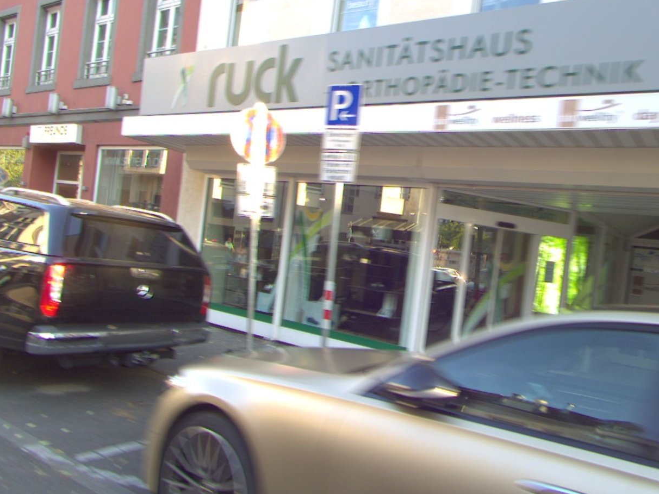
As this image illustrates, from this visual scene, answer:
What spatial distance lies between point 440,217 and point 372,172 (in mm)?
1078

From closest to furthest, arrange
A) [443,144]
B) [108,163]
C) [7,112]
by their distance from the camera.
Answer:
[443,144]
[108,163]
[7,112]

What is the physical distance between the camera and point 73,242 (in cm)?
484

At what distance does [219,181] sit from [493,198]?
5.17m

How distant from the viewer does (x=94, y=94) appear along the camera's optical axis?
41.1 ft

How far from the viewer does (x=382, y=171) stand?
7.03 metres

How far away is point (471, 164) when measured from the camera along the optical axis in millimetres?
6199

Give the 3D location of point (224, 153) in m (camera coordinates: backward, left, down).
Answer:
(-8.97, 1.63, -1.43)

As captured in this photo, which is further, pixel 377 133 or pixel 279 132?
pixel 279 132

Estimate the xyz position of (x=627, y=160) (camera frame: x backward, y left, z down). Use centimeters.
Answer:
(-512, -302, -85)

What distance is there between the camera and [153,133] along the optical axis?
880 centimetres

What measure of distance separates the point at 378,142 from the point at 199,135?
2793 millimetres

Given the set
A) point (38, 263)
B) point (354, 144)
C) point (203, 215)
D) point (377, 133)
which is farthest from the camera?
point (203, 215)

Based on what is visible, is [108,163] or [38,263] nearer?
[38,263]

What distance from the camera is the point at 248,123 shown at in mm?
6139

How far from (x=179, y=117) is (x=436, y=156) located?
4051 millimetres

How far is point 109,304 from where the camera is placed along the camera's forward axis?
488cm

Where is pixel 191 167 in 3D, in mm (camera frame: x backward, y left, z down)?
(-9563, 2298, -1298)

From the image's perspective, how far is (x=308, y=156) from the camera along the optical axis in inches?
309

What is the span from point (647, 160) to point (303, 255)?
4982 millimetres

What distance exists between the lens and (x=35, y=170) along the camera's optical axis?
14.2 meters

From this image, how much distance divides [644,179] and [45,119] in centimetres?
1318

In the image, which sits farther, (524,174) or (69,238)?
(524,174)
